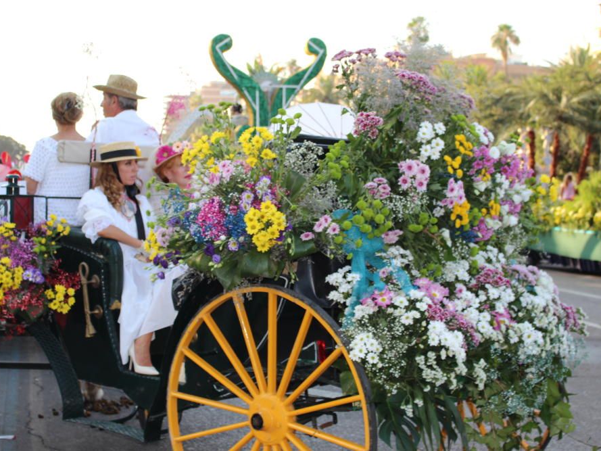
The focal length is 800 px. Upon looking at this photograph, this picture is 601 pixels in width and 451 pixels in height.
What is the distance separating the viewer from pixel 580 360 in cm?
365

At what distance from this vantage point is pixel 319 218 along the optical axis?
10.8ft

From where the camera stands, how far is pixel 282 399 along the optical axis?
3.44m

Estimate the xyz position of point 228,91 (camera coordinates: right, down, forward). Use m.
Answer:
(-1.40, -2.61, 15.56)

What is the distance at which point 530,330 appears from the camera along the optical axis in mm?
3381

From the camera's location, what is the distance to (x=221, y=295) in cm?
352

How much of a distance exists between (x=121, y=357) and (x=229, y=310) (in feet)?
2.85

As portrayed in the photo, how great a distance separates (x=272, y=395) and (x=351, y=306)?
56cm

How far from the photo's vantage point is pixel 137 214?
4760 mm

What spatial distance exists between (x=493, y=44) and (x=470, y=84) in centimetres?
7704

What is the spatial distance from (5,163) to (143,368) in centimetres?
356

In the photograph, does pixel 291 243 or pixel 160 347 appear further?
pixel 160 347

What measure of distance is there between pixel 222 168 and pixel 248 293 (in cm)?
55

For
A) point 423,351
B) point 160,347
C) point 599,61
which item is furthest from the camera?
point 599,61

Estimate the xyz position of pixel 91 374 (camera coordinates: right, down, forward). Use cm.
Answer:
(-119, 85, 455)

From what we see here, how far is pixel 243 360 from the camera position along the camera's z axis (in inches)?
160

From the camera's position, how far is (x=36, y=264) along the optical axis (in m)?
4.53

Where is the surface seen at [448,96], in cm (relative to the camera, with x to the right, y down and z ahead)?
(66, -58, 356)

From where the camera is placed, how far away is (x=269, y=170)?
343cm

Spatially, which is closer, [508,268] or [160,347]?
[508,268]

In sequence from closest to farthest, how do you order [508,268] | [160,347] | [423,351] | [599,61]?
[423,351] < [508,268] < [160,347] < [599,61]

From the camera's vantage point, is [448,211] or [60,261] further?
[60,261]

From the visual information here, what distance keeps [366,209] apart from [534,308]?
0.92 m
